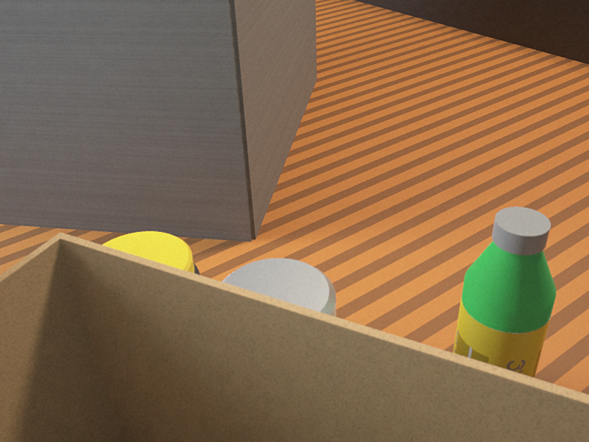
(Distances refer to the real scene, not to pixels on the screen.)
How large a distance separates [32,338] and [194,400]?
0.092m

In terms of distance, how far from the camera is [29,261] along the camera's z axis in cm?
29.8

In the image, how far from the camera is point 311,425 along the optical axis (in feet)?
0.976

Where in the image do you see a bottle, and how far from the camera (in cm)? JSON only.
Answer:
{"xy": [508, 295], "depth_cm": 34.6}

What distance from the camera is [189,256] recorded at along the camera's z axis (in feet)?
1.284

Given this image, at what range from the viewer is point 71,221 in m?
0.622

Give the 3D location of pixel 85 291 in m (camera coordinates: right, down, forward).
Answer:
(-0.114, 0.038, 0.329)

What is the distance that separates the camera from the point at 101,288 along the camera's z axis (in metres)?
0.320

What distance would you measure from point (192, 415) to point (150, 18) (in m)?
0.314

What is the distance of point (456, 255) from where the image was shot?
0.567 meters

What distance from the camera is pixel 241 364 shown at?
0.298m

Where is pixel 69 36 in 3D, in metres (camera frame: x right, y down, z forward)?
(-0.189, -0.155, 0.508)

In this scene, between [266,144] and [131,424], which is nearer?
[131,424]

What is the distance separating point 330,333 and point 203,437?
0.467 ft

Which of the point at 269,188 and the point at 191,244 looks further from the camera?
the point at 269,188

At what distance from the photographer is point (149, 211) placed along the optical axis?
0.597m

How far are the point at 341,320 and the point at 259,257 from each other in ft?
1.068

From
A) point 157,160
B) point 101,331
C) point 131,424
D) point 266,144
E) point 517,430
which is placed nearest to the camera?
point 517,430
